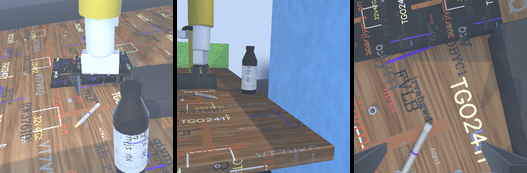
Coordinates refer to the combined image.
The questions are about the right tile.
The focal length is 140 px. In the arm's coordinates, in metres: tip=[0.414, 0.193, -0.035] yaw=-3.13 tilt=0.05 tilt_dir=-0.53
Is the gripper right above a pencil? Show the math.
Pencil: at (416, 147)
Where the gripper would land: (436, 133)
Gap right in the picture ≈ -0.024 m
Gap up in the picture ≈ -0.015 m
Picture right, in the arm's axes = (cos(yaw), sin(yaw)) = (cos(-3.13), sin(-3.13)) = (-1.000, -0.012)
Picture up, in the arm's axes = (-sin(yaw), cos(yaw)) = (0.012, -1.000)
Move = gap right · picture right + gap up · picture up = -0.024 · (-1.000, -0.012) + (-0.015) · (0.012, -1.000) = (0.024, 0.015) m
Goal = tip + move = (0.414, 0.193) + (0.024, 0.015) = (0.438, 0.208) m
Distance to move = √(0.024² + 0.015²) = 0.028 m
Lined up (within 0.02 m)? 0.028 ≥ 0.02, so no
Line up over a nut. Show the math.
Nut: at (371, 111)
Where the gripper would land: (436, 133)
Gap right in the picture ≈ -0.086 m
Gap up in the picture ≈ 0.030 m
Picture right, in the arm's axes = (cos(yaw), sin(yaw)) = (cos(-3.13), sin(-3.13)) = (-1.000, -0.012)
Picture up, in the arm's axes = (-sin(yaw), cos(yaw)) = (0.012, -1.000)
Move = gap right · picture right + gap up · picture up = -0.086 · (-1.000, -0.012) + 0.030 · (0.012, -1.000) = (0.086, -0.029) m
Goal = tip + move = (0.414, 0.193) + (0.086, -0.029) = (0.500, 0.164) m
Distance to move = √(0.086² + (-0.029)²) = 0.091 m
Already lined up (within 0.02 m)? 0.091 ≥ 0.02, so no
